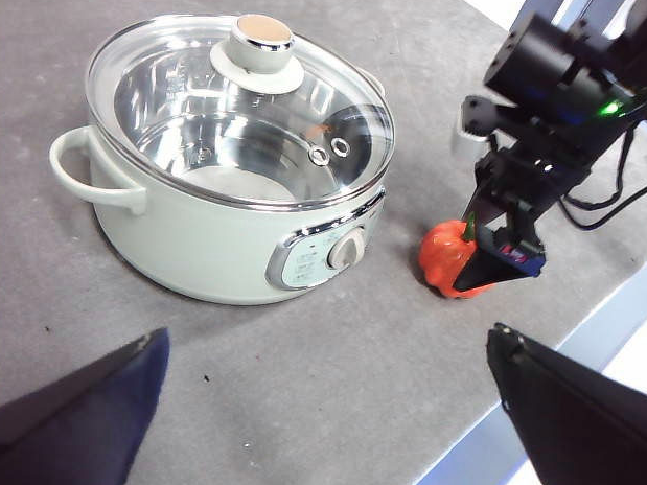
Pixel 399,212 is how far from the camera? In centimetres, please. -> 55.1 centimetres from the camera.
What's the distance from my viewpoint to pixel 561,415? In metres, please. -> It's 0.099 metres away.
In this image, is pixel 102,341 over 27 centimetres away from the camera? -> yes
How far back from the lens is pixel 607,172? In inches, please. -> 28.8 inches or so.
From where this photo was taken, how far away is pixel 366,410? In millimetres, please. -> Approximately 383 millimetres.
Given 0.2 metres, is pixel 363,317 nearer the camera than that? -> no
